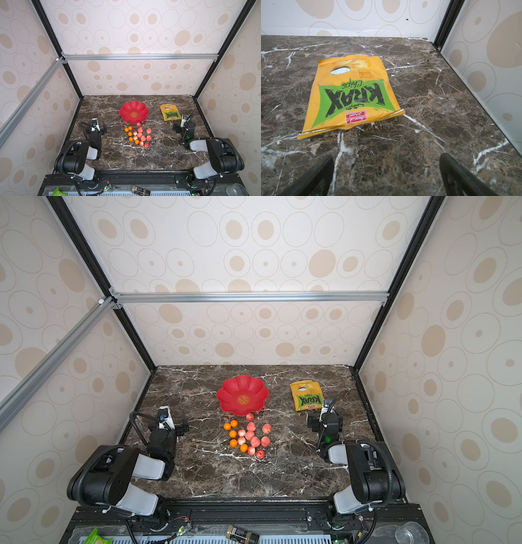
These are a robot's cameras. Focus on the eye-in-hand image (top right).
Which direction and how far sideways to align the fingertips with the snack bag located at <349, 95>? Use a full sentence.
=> Relative to the jaws, the side-to-side position of the snack bag located at <349, 95> is 69 millimeters left.
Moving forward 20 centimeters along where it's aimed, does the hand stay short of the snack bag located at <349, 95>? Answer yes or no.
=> No
